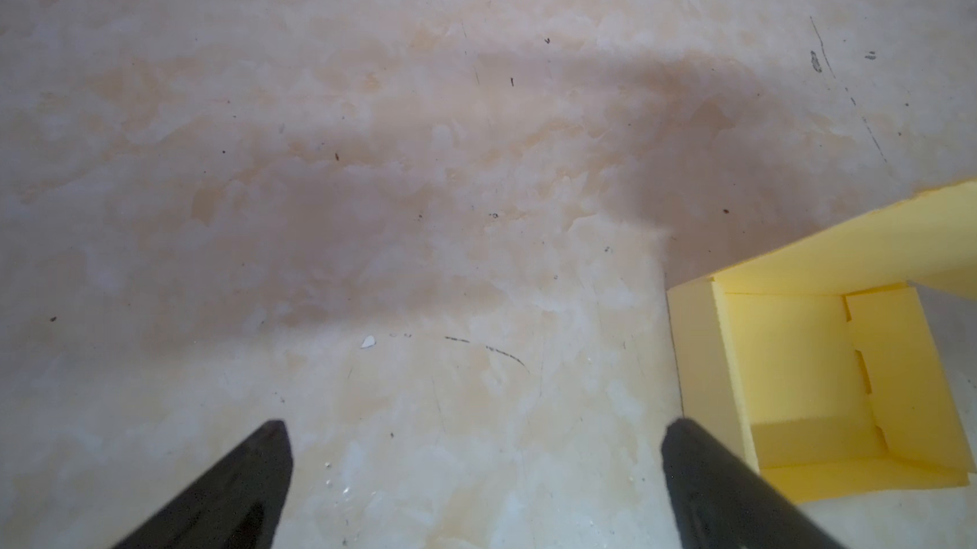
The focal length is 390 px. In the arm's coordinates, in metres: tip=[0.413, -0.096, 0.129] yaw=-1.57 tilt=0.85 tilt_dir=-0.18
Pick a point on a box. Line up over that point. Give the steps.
Box: at (801, 360)
Going straight down, the gripper lands at: (428, 411)
Offset right in the image ≈ 0.251 m
Offset up in the image ≈ 0.025 m
Image right, in the arm's axes = (cos(yaw), sin(yaw)) = (cos(-1.57), sin(-1.57)) = (0.001, -1.000)
Image up, in the arm's axes = (-sin(yaw), cos(yaw)) = (1.000, 0.001)
Move = offset right × image right + offset up × image up = 0.251 × (0.001, -1.000) + 0.025 × (1.000, 0.001) = (0.025, -0.251) m
Goal = tip + move = (0.413, -0.096) + (0.025, -0.251) = (0.438, -0.347) m
Length of the move = √(0.025² + (-0.251)²) = 0.252 m
Already lined up (within 0.02 m)? 0.252 ≥ 0.02, so no
